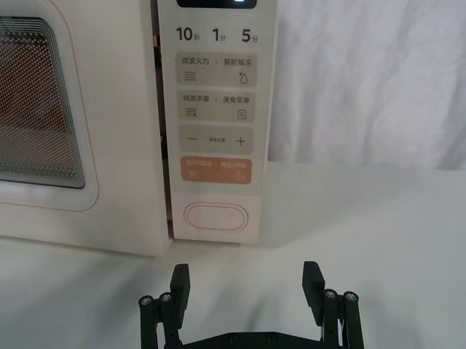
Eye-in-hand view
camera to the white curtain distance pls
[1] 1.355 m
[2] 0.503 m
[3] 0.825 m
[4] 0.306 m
2
